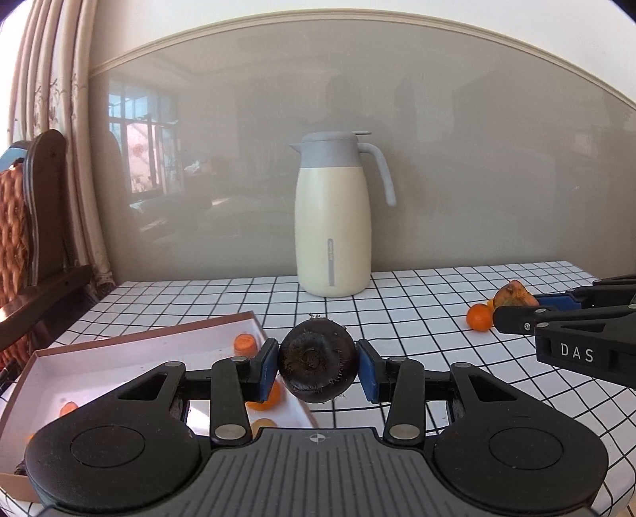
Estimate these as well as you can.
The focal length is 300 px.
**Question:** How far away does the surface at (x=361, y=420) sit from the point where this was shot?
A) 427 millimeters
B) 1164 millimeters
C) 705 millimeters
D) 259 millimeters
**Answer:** D

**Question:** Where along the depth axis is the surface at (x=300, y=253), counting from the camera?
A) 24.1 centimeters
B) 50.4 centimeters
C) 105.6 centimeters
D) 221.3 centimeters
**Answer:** B

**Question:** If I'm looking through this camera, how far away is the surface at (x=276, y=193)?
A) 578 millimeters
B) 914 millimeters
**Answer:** A

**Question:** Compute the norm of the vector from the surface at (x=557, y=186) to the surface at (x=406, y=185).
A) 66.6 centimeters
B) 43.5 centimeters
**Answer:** B

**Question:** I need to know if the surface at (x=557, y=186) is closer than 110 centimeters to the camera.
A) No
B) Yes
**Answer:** B

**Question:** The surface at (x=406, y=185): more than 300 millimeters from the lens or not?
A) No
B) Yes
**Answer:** B

